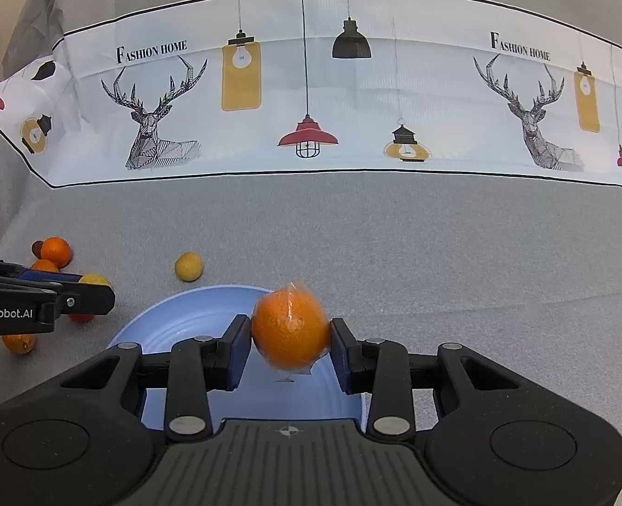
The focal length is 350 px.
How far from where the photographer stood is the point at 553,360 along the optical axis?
23.9cm

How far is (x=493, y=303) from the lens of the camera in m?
0.286

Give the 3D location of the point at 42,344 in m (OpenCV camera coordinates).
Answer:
(-0.263, 0.093, 0.258)

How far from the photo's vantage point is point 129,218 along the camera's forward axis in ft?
1.264

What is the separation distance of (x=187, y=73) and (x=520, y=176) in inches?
20.90

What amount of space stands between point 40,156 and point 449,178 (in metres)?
0.620

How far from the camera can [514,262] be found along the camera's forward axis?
12.49 inches

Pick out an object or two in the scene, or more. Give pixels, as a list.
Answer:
- seemingly film-wrapped orange [291,332]

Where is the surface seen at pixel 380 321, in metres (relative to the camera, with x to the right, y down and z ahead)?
(0.059, 0.057, 0.283)

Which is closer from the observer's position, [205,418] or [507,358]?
[205,418]

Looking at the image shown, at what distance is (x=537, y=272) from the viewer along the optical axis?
1.004 feet

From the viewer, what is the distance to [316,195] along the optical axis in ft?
1.309

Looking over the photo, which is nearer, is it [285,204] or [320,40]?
[285,204]

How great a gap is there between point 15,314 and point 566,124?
2.358 feet

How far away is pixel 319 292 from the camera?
1.001 feet

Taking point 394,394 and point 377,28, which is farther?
point 377,28

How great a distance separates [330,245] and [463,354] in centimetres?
26.1

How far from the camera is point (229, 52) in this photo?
1.519 ft
